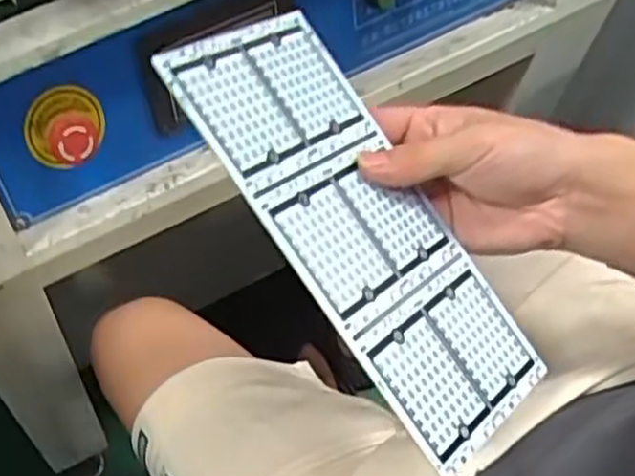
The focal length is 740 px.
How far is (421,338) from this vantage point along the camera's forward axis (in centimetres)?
38.0

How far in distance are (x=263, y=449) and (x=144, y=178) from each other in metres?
0.262

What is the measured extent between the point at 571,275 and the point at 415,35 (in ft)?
0.933

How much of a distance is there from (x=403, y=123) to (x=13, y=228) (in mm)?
338

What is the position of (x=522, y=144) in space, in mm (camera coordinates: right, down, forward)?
(100, -43, 413)

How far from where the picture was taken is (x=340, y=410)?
0.569 metres

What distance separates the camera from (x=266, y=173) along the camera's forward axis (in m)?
0.365

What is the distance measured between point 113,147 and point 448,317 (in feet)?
1.143

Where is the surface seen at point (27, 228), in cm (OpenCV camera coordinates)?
(-24.5, -0.8, 60.1)

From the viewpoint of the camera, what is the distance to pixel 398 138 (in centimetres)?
44.3

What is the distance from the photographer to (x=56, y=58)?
52.2 centimetres

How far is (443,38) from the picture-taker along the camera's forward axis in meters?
0.752

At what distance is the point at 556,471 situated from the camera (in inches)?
14.76

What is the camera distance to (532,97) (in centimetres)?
88.0

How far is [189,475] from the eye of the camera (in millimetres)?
521

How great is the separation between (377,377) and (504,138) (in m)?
0.143

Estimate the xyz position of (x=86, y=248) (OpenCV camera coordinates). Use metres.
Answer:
(-0.196, 0.009, 0.609)
